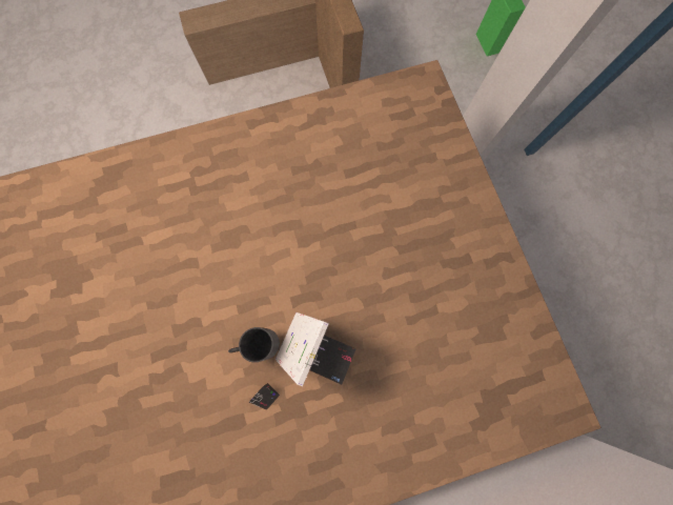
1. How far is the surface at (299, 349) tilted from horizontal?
69°.
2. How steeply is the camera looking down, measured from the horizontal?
77°.
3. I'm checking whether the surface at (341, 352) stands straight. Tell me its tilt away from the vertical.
90°.
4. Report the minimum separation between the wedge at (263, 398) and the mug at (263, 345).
5.8 cm.
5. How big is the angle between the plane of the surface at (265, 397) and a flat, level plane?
56°.
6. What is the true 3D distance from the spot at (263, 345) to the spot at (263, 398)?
13.0 cm.
